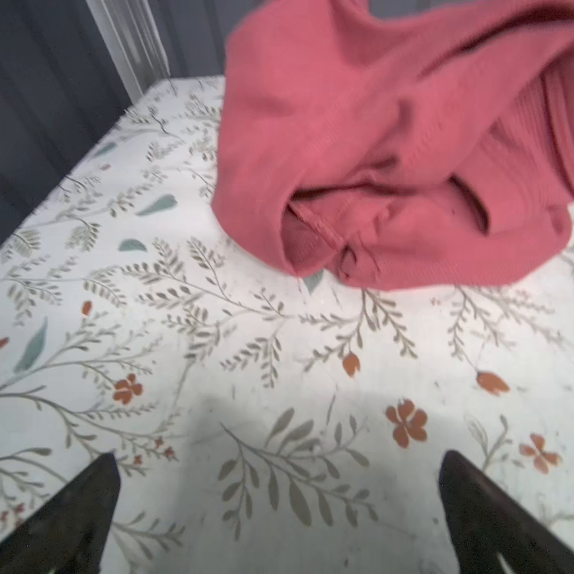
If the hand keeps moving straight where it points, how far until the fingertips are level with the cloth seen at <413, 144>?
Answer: About 7.0 cm.
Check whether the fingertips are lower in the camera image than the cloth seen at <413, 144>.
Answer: Yes.
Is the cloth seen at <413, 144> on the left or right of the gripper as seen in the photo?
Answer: I'm going with right.
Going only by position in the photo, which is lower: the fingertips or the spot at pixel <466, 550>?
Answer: In the photo, the spot at pixel <466, 550> appears lower than the fingertips.
